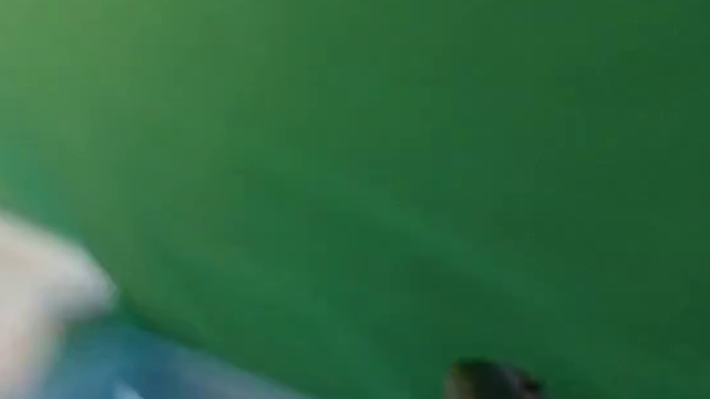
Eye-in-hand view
Point 684,264 and point 25,35 differ in depth, and the closer of them is point 684,264.
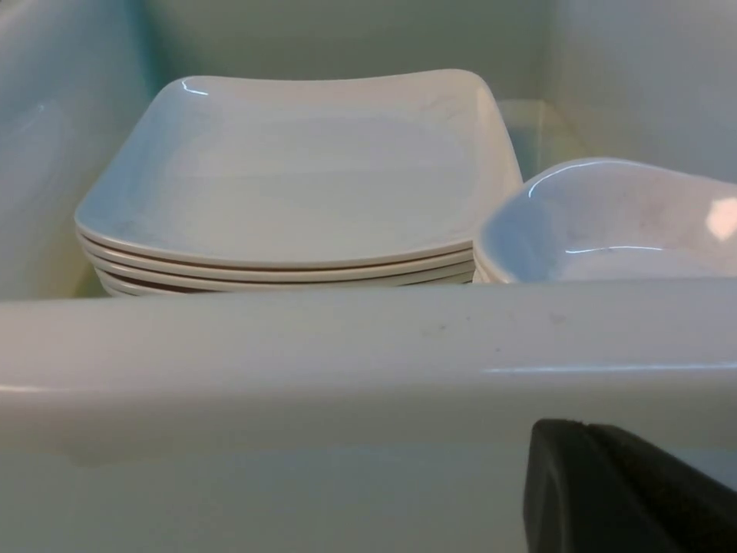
Point 316,78 and point 545,203 differ in depth, and the closer of them is point 545,203.
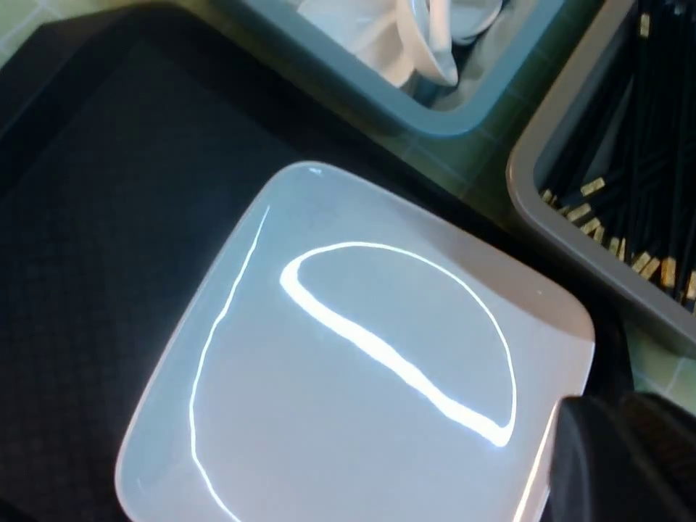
Point 589,267 and point 581,164 differ in depth, and the closer of them is point 589,267.
